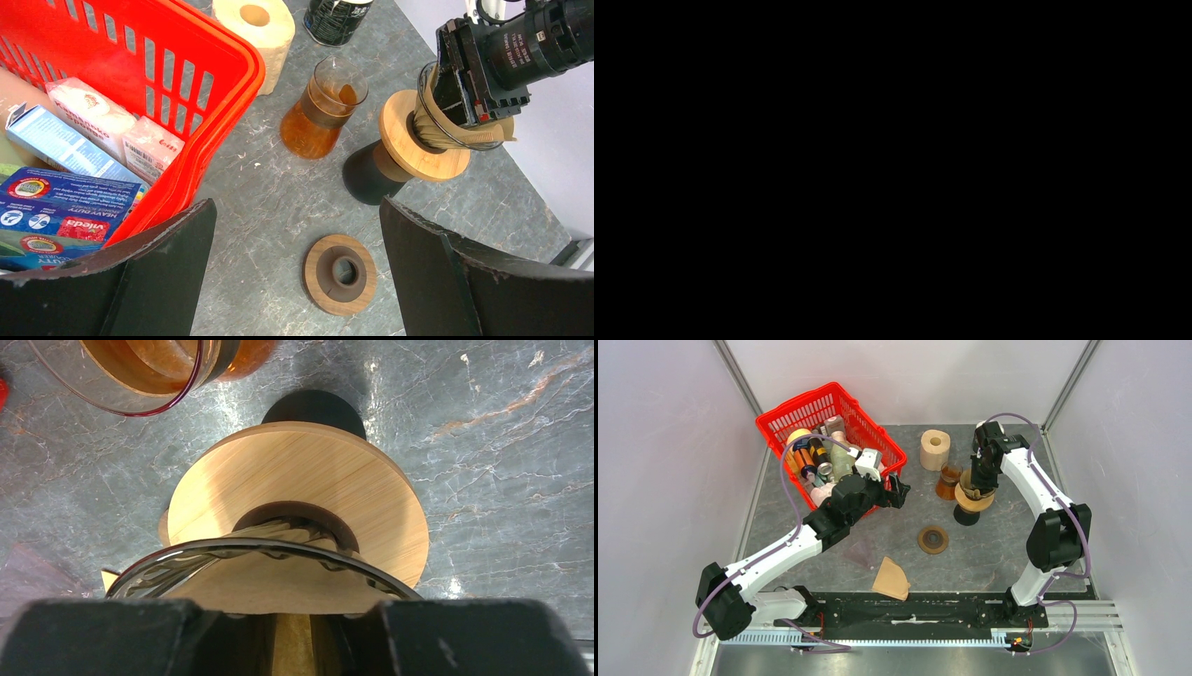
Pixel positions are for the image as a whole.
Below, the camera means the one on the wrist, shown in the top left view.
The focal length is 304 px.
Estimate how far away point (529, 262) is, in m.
0.073
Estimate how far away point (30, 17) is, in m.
0.236
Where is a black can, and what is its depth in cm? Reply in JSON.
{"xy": [336, 17], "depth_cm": 51.4}
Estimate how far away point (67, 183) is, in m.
0.237
